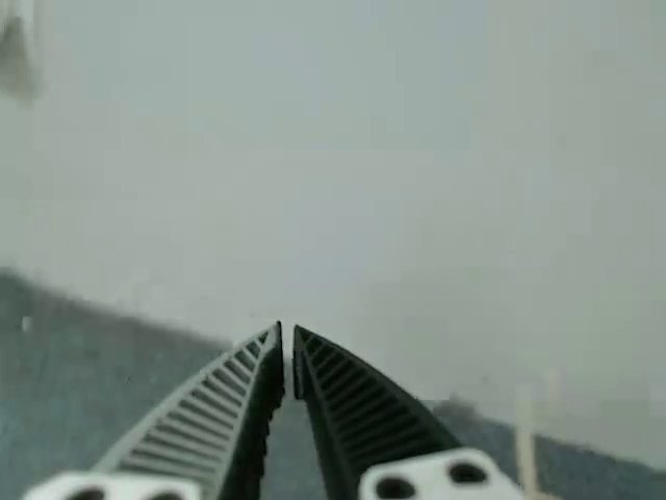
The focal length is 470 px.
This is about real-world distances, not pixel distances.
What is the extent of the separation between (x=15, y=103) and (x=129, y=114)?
13.2 cm

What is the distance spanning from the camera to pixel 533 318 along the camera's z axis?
16.11 inches

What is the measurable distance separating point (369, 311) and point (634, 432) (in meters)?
0.265

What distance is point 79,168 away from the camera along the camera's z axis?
475 millimetres

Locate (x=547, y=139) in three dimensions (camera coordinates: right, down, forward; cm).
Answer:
(15.8, -8.3, 34.7)

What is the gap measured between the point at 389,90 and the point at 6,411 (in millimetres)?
417

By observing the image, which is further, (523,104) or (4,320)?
(4,320)

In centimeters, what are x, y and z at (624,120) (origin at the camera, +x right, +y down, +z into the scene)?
(20.4, -9.2, 32.9)

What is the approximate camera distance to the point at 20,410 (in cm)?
40.4

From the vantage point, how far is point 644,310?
0.379 meters

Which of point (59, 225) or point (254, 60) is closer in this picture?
point (254, 60)

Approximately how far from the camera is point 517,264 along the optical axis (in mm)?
392

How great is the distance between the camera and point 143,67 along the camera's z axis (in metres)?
0.410

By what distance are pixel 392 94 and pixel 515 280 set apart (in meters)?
0.185

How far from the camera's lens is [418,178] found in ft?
1.263

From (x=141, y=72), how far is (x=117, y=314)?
0.850 feet

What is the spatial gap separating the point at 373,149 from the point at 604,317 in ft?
0.776

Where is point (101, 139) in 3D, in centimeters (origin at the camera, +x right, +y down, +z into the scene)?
(-22.2, -10.9, 45.3)

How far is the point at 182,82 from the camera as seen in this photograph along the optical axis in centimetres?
40.7

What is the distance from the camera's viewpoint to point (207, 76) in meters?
0.399
